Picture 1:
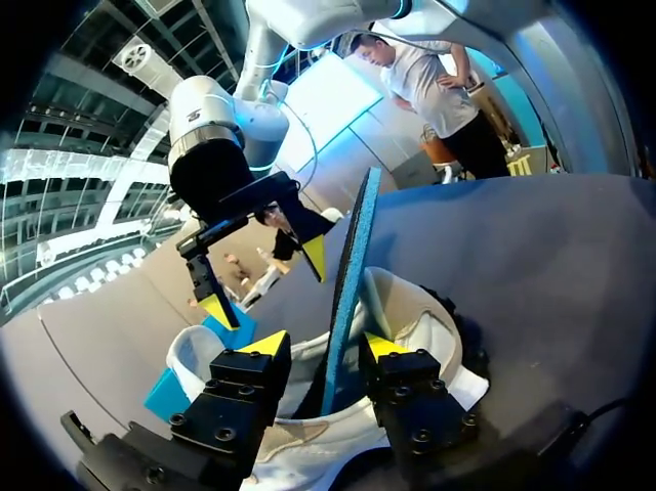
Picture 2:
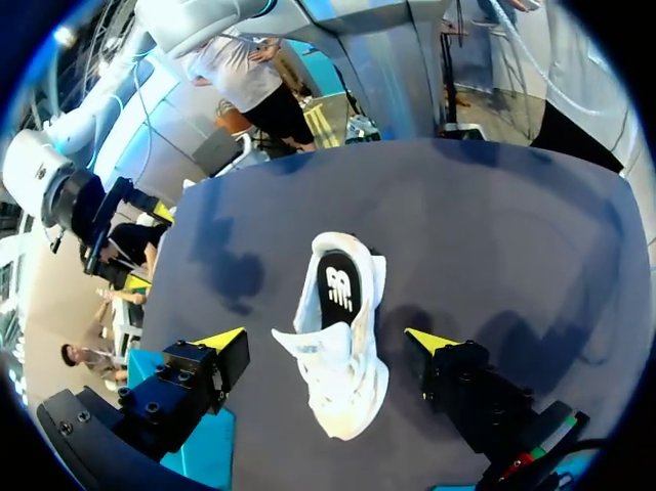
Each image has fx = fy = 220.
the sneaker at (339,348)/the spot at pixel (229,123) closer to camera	The sneaker at (339,348)
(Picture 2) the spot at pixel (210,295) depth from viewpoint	479 millimetres
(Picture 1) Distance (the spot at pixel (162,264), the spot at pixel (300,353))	2609 millimetres
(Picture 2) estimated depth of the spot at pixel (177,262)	616 millimetres
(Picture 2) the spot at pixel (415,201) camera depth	344 millimetres
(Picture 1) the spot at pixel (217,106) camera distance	199 millimetres
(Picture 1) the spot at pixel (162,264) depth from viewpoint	1976 millimetres
